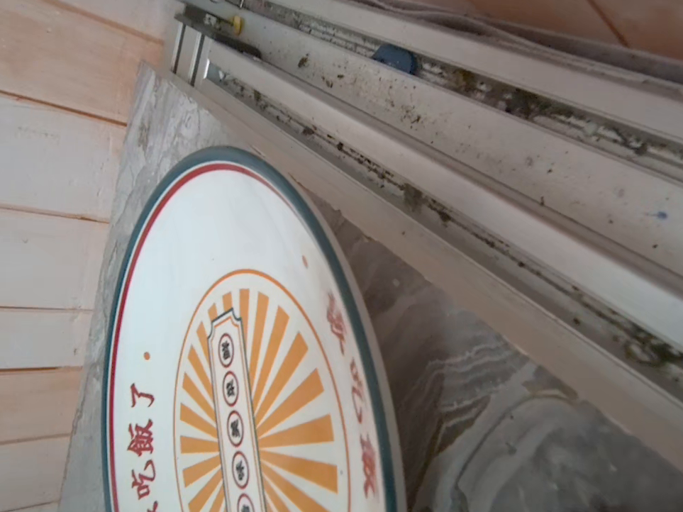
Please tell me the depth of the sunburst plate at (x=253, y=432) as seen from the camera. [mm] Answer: 175 millimetres
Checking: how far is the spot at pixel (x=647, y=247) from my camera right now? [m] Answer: 0.118 metres
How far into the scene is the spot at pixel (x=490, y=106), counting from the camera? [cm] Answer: 16.1 centimetres
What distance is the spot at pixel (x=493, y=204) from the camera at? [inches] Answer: 4.9 inches
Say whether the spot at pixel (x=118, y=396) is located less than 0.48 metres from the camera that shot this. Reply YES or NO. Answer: YES
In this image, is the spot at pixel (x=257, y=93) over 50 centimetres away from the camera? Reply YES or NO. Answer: NO
